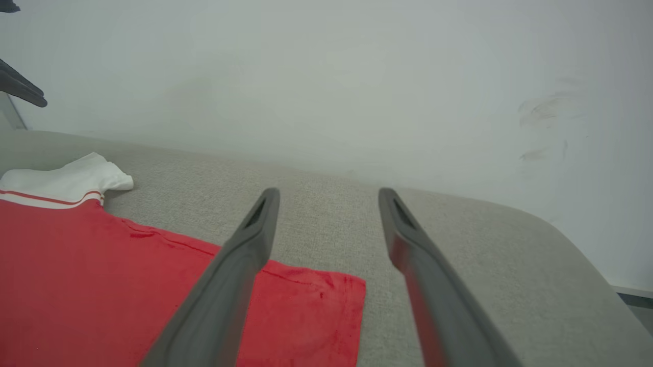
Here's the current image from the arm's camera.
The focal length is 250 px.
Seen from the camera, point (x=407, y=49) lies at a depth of 44.0 centimetres.
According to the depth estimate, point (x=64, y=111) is 66.7 centimetres from the camera.
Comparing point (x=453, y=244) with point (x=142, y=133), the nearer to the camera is point (x=453, y=244).
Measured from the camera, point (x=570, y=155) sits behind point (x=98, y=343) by 30.9 centimetres.
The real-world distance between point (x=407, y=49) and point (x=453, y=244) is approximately 34.8 centimetres.
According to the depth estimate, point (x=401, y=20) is 42.3 centimetres from the camera.
